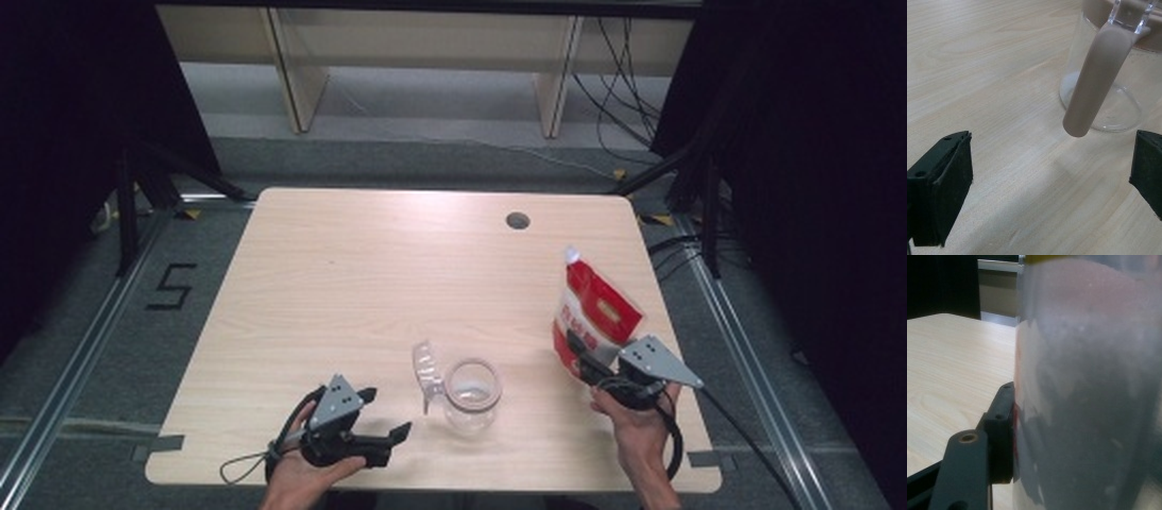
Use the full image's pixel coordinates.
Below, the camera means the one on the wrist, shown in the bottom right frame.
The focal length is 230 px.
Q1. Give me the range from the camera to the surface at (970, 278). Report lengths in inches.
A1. 50.5 in

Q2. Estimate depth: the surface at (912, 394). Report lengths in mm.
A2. 319 mm

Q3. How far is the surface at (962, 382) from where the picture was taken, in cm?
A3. 35.4 cm

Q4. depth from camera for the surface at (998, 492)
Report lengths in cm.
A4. 19.4 cm

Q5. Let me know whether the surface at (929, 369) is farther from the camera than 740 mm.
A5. no

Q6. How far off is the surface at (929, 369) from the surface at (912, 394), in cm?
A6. 8.1 cm

